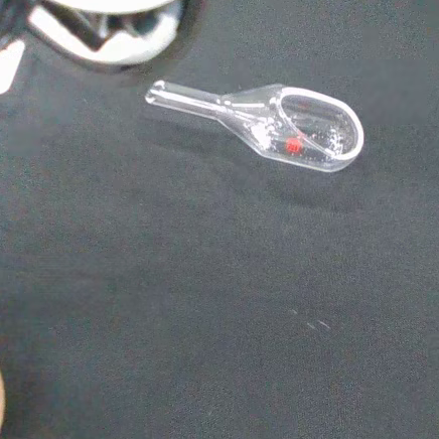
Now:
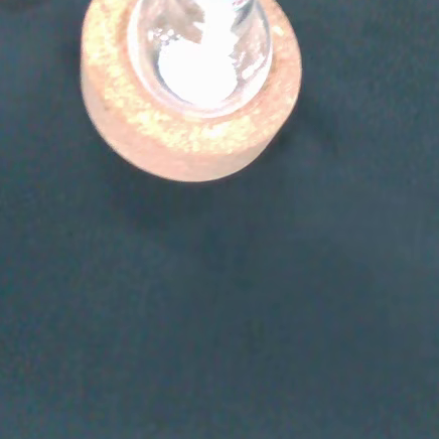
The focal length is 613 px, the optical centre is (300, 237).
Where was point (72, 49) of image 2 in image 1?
out of view
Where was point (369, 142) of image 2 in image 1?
[116, 416]
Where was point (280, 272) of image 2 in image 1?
out of view
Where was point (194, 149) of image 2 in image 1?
out of view
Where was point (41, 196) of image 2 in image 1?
out of view
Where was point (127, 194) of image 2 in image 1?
out of view
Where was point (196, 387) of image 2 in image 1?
out of view
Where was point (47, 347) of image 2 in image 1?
out of view
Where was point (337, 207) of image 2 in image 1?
out of view
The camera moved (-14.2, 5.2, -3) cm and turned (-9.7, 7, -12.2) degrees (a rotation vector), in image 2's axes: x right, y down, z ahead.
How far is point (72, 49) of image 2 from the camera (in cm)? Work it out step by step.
Same point in image 1: out of view, so can't triangulate
Estimated depth ≈ 23.6 cm
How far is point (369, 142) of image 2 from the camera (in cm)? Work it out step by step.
Same point in image 1: (116, 416)
Lens distortion: small
With the camera's turn undone = (116, 416) rotated by (9.7, -7, 12.2) degrees = (14, 263)
Disparity in x = 14 - 369 = -355 px
Pixels from centre = 14 - 300 = -286 px
Depth = (focal length * move right - pixels from centre * move ahead) / disparity = (613 * (-14.2) - (-286) * (-3)) / (-355) = (-8704.6 - 858) / (-355) = -9562.6 / (-355) = 26.9 cm
